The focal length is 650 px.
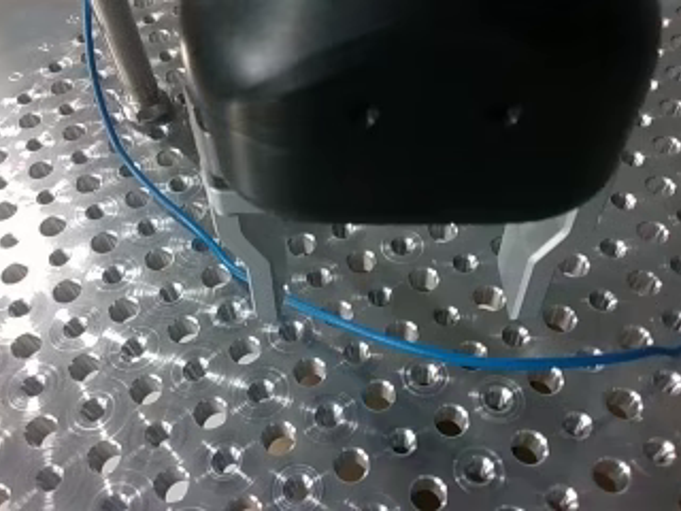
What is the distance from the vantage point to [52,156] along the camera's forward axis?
23.6 cm

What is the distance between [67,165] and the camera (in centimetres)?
23.3

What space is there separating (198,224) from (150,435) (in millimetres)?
71

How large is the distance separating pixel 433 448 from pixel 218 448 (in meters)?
0.06

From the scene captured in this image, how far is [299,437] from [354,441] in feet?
0.05

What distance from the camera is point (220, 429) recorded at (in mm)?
170

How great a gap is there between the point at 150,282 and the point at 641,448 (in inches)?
5.72

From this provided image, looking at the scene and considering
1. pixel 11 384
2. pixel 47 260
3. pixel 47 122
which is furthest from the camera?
pixel 47 122

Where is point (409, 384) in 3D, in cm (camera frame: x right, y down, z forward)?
(1.9, 3.5, 17.4)

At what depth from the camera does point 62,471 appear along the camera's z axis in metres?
0.17

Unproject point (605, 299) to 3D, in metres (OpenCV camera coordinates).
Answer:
(0.077, 0.013, 0.187)

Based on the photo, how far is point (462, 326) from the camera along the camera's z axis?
183 mm

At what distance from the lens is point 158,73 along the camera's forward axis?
0.854ft

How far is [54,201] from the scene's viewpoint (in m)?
0.22

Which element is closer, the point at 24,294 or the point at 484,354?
the point at 484,354

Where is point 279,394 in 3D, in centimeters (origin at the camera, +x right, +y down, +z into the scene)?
(-1.6, 3.8, 17.4)

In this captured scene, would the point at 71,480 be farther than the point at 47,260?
No

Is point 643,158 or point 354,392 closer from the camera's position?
point 354,392

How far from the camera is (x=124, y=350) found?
0.19 meters

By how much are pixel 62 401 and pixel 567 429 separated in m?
0.14

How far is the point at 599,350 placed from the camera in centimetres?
17.6

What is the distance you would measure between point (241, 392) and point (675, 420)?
0.11 meters

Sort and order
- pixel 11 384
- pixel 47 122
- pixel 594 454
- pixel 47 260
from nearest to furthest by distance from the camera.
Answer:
pixel 594 454 < pixel 11 384 < pixel 47 260 < pixel 47 122
